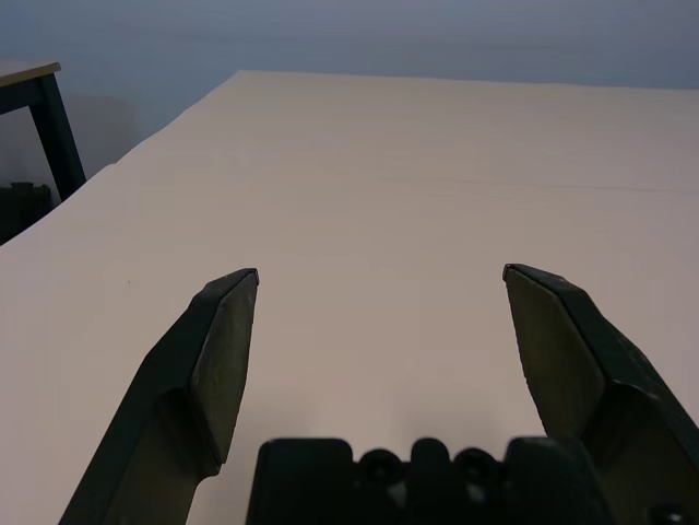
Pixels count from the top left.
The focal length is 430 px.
From this vantage point, how far off is the spot at pixel column 588, row 483?
(A) 1 in (B) 2 in
Answer: B
From this vantage point, how far off is the spot at pixel column 169, row 440?
(A) 6 in (B) 3 in
Answer: B
From this vantage point, how far off is the spot at pixel column 670, row 455?
(A) 1 in (B) 3 in
Answer: B
From this vantage point, how far off is the spot at pixel column 184, row 483?
(A) 2 in (B) 1 in (C) 3 in (D) 7 in
Answer: C
From this vantage point, how far off is the spot at pixel column 637, row 433?
(A) 2 in (B) 5 in (C) 3 in
Answer: C
From this vantage point, how far off is the spot at pixel column 559, row 502?
(A) 1 in (B) 2 in
Answer: B
Length of the straight line joining the spot at pixel column 588, row 483 and the spot at pixel column 670, row 455? Round it.
Answer: 1 in
